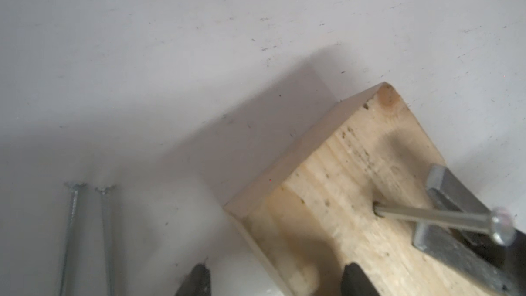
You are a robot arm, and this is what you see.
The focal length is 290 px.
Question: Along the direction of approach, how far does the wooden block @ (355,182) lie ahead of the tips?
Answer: 2.1 centimeters

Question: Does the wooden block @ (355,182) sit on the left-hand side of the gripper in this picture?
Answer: no

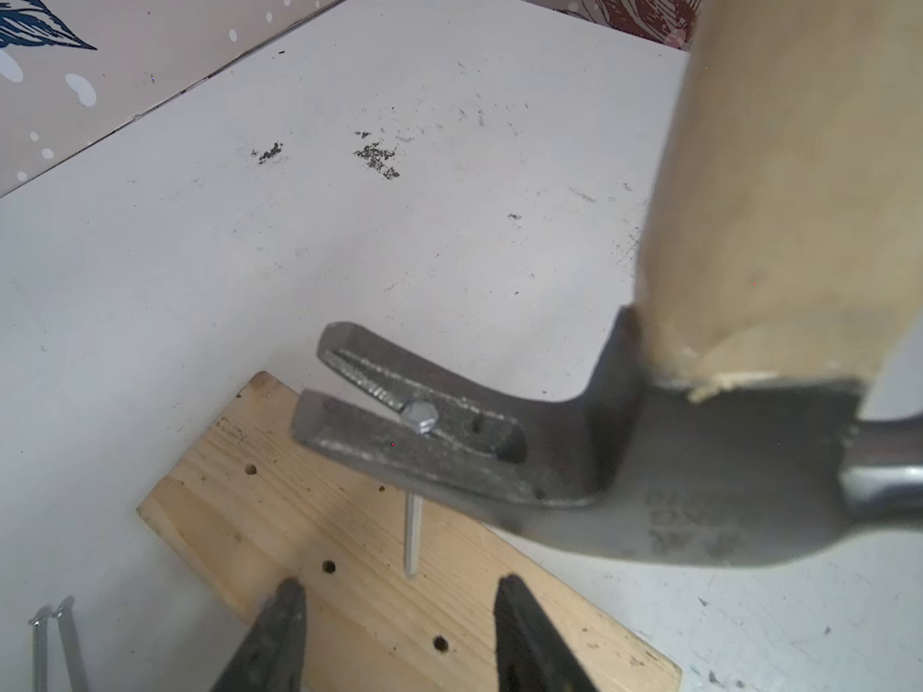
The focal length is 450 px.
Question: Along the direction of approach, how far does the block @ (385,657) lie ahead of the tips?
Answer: 3.3 centimeters

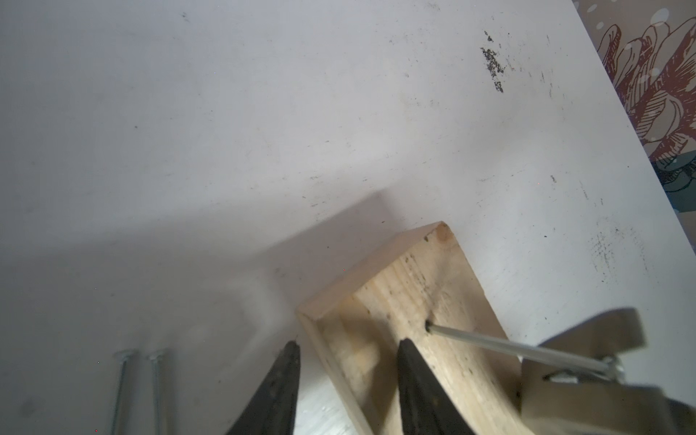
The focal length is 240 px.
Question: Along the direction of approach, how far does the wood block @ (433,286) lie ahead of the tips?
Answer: 2.2 centimeters

